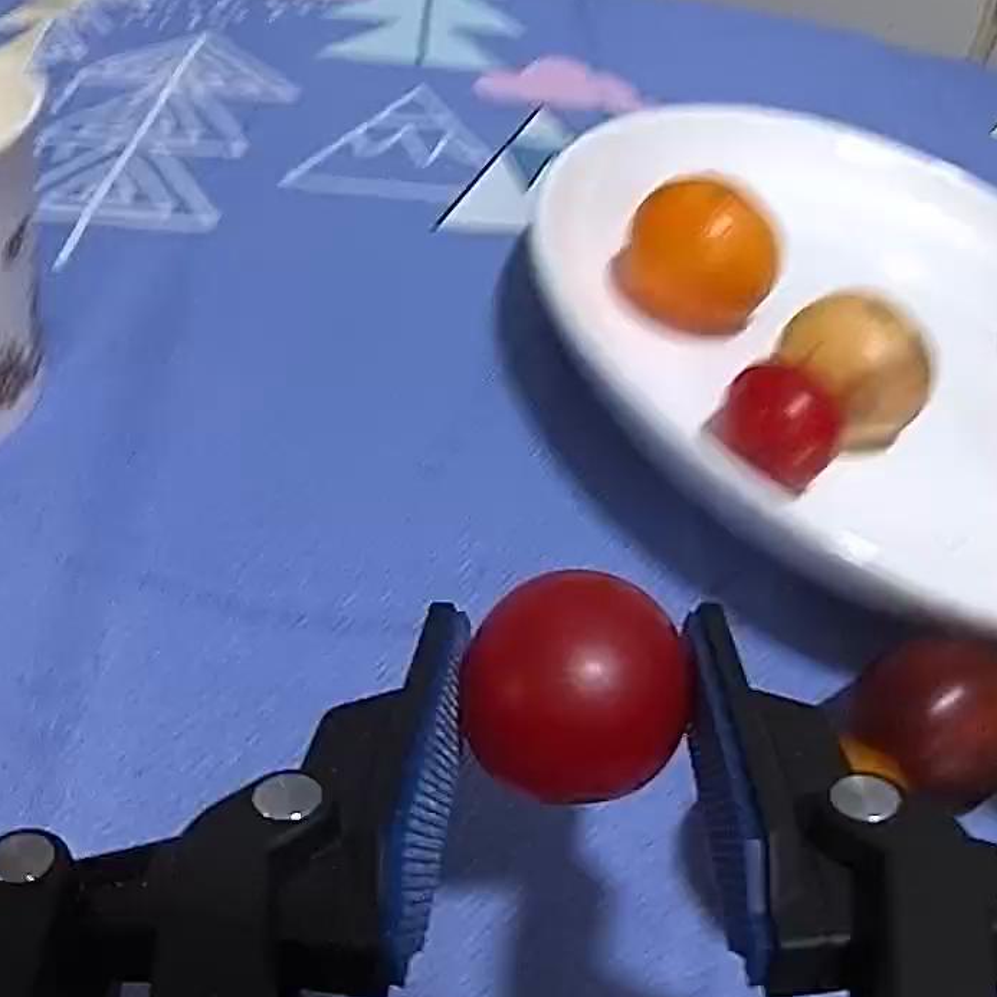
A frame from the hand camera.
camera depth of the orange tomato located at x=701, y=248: 25 centimeters
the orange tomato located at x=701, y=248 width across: 4 centimeters
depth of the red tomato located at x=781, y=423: 21 centimeters
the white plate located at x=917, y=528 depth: 23 centimeters
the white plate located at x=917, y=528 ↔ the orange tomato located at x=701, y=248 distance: 10 centimeters
